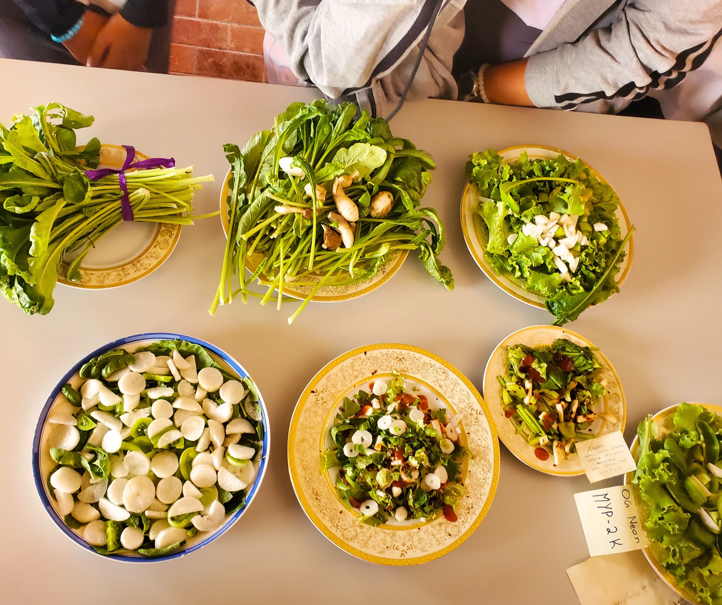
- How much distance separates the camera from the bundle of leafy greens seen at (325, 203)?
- 0.673 meters
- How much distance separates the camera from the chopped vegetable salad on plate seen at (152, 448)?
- 0.589 meters
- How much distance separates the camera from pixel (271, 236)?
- 0.661 meters
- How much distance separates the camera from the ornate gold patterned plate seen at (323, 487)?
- 0.612 meters
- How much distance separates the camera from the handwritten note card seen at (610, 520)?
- 0.672 meters
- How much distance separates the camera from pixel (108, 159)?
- 0.682 meters
